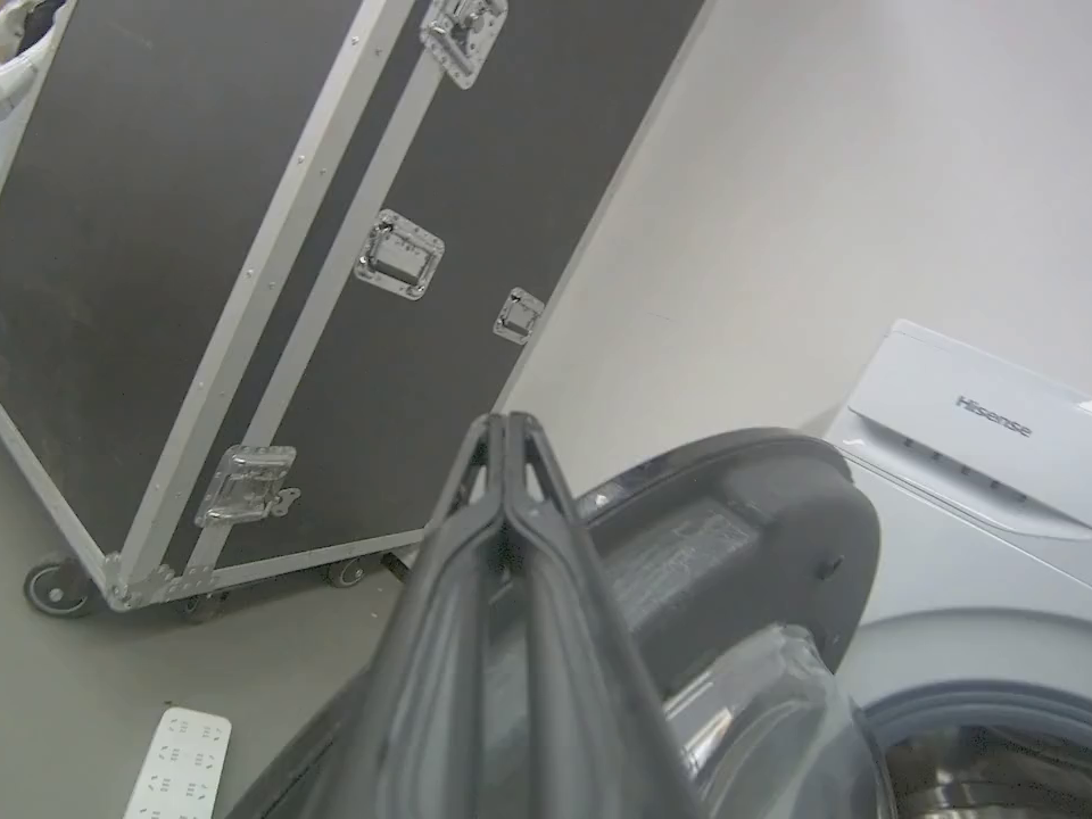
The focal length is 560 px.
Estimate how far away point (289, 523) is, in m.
0.93
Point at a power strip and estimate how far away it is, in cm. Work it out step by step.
Position in the image: (180, 779)
Edges: (145, 761), (220, 779)
Span in the image = √((220 - 145)² + (779 - 761)²) = 77 px
Real span ≈ 9.9 cm
Depth = focal length · real span / span in the image = 560 · 9.9 / 77 = 72.0 cm
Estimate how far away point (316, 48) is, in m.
0.68
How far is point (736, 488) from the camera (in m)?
0.21
